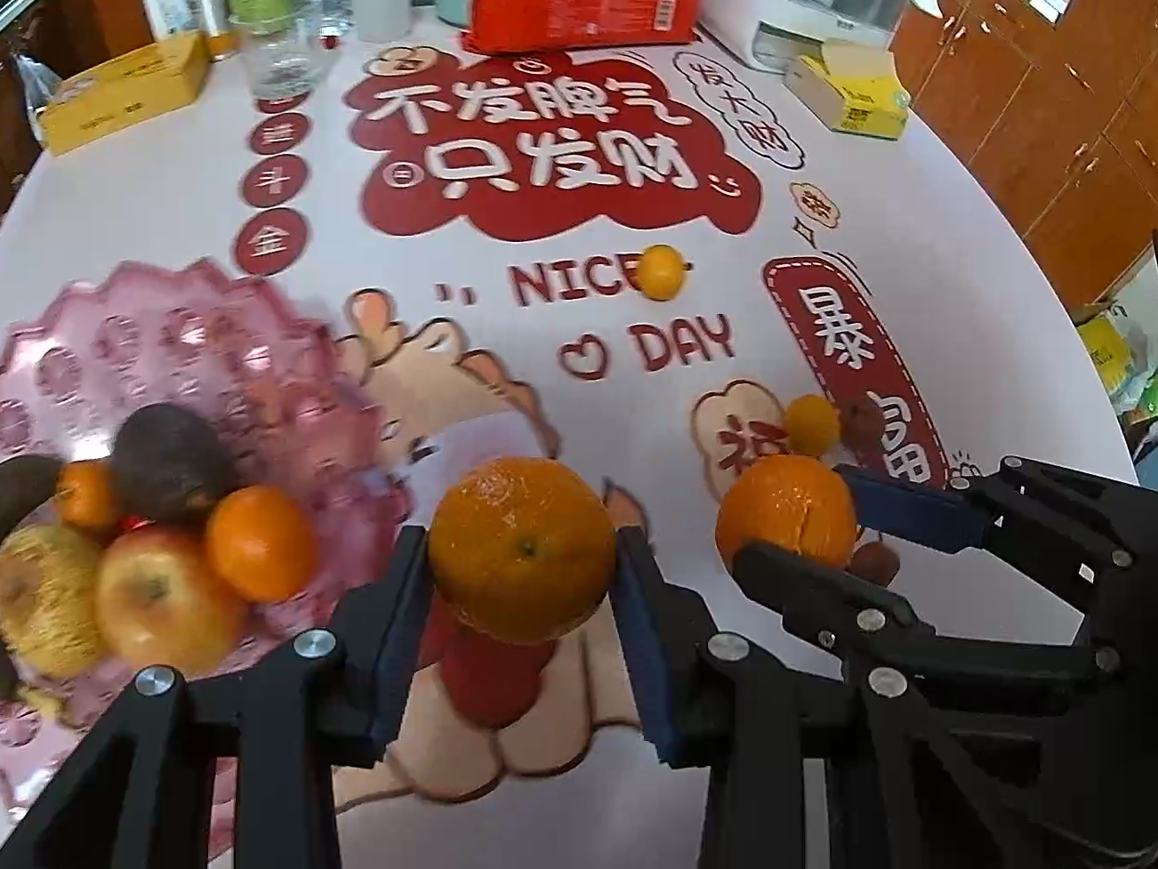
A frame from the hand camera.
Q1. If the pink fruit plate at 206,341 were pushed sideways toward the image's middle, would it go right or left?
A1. right

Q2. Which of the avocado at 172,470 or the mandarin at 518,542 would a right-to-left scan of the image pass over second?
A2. the avocado

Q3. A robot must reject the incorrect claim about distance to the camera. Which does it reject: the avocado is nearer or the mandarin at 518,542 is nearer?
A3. the avocado is nearer

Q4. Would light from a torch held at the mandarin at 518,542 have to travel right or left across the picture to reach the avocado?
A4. left

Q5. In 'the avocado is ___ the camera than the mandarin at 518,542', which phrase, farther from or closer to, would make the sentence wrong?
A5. closer to

